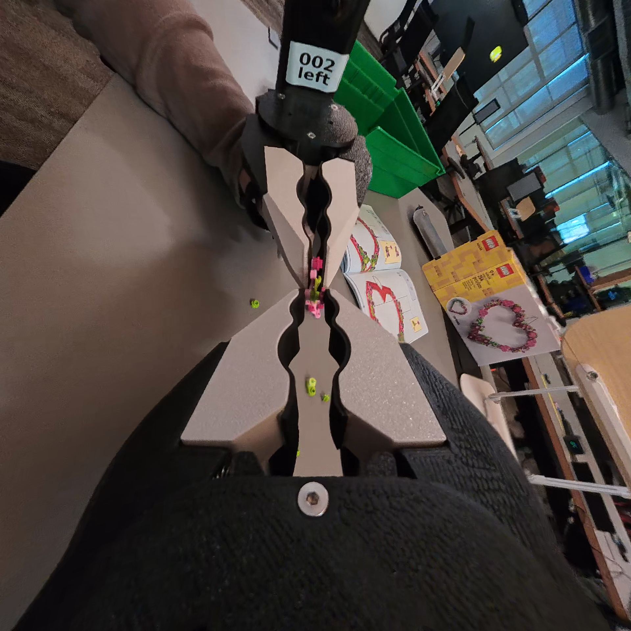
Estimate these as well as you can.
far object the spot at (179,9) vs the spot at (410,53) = The spot at (410,53)
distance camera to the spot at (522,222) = 410 cm
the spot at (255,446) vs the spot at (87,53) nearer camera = The spot at (255,446)
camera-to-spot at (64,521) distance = 13 cm
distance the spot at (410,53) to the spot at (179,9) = 357 cm
